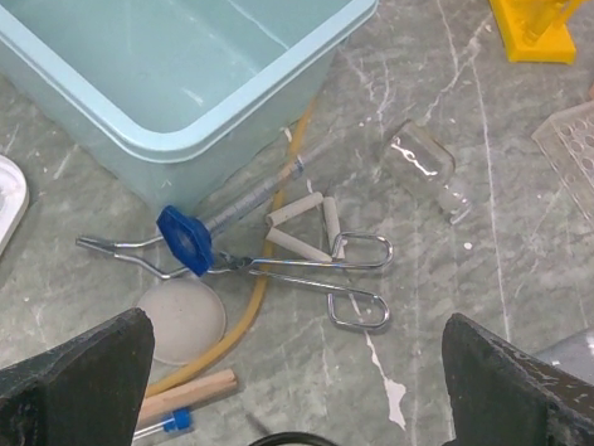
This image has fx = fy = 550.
### Should an alarm that triggers when the blue cap @ (x=184, y=233) is left of the gripper in the camera view stay silent?
No.

### Which side edge, left or right, would the teal tub @ (x=165, y=45) leave the frame through if it took the shortest horizontal path out?
Left.

